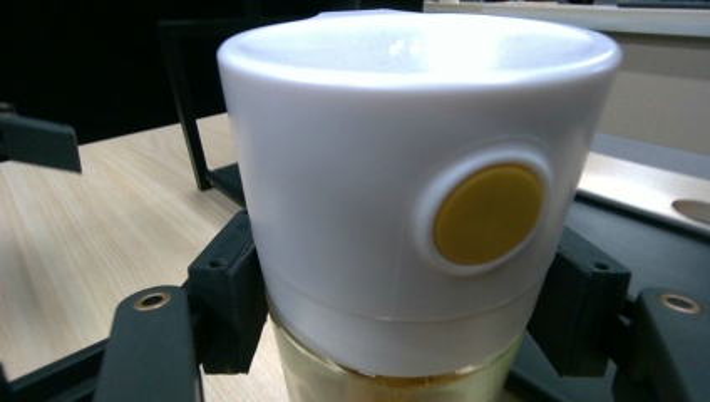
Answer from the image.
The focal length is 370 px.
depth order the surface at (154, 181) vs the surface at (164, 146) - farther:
The surface at (164, 146)
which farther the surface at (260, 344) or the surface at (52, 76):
The surface at (52, 76)
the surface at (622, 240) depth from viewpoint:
24.4 centimeters
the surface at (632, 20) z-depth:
118.9 centimeters
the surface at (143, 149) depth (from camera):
39.4 centimeters
